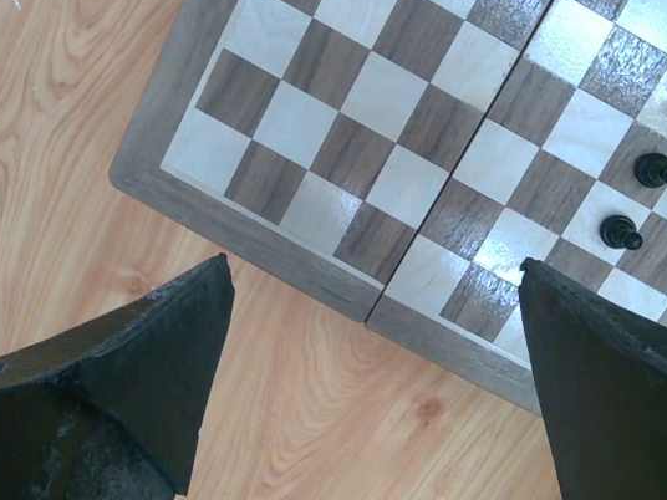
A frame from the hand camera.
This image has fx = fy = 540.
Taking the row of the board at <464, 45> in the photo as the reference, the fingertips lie below it.
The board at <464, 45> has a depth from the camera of 24 cm.
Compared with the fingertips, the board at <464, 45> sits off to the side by 4 cm to the right.
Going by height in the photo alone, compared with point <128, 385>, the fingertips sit higher.
